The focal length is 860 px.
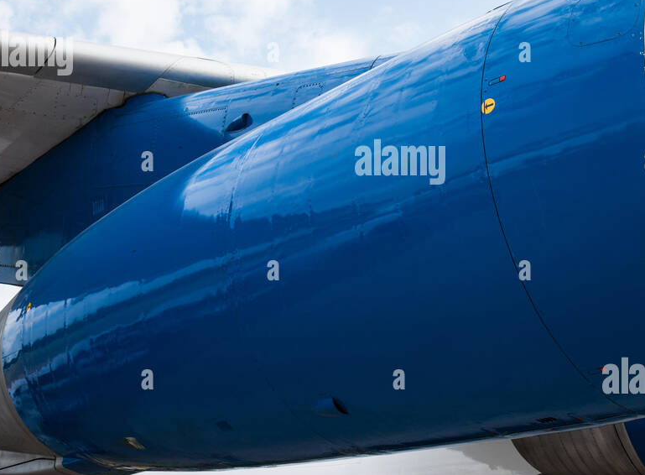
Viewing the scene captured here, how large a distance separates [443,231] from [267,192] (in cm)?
95

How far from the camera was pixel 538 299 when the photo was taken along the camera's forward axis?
2.66 meters

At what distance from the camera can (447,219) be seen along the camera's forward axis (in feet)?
9.30

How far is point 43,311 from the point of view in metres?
4.63

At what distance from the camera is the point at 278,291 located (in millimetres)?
3378

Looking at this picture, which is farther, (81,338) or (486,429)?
(81,338)

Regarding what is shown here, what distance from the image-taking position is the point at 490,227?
2723mm

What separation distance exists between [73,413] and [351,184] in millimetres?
2146

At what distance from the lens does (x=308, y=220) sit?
130 inches

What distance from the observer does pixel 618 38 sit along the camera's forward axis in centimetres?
256

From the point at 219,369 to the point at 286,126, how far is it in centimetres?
107

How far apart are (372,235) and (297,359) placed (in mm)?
641

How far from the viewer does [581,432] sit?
496cm

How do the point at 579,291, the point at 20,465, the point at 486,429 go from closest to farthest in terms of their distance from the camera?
1. the point at 579,291
2. the point at 486,429
3. the point at 20,465

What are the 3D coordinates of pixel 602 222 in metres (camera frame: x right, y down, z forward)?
(0.83, -0.04, 2.49)

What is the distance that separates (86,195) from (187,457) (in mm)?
2208

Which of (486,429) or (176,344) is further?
(176,344)

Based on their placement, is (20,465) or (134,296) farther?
(20,465)

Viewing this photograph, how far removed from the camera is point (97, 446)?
14.8 ft

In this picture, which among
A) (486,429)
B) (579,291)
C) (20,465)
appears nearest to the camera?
(579,291)

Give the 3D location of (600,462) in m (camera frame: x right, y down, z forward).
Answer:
(1.61, 1.31, 4.94)

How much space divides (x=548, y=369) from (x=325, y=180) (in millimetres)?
1098

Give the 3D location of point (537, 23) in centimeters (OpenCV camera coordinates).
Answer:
(74, -73, 288)
